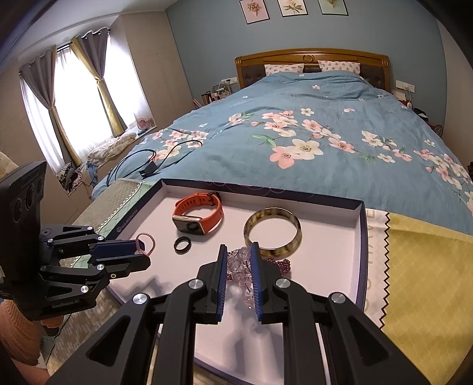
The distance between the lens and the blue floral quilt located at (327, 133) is 52.7 centimetres.
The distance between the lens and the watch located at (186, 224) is 21.0 centimetres.
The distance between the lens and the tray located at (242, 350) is 11.3 centimetres.
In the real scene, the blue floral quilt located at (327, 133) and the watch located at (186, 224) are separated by 55.2 centimetres, point to point.
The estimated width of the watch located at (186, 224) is 6.3 centimetres.
